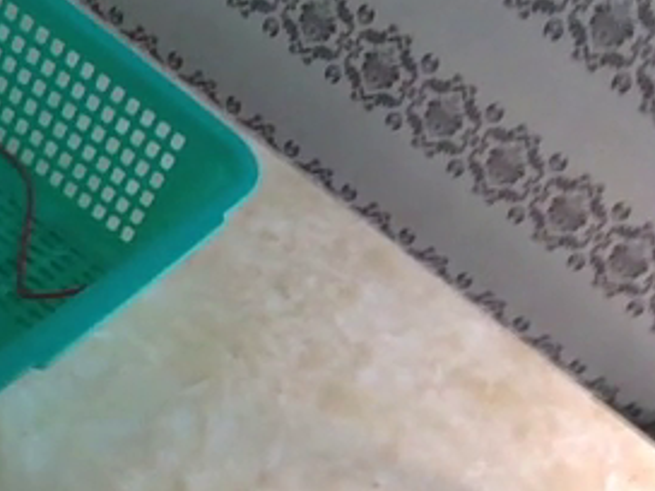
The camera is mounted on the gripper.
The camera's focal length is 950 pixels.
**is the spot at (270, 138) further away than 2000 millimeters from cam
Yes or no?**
no

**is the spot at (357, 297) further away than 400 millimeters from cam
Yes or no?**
yes

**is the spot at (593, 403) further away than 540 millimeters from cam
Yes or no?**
yes

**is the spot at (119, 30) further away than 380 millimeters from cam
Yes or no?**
yes

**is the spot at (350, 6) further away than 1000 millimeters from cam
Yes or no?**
no

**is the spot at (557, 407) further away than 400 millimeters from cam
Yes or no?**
yes

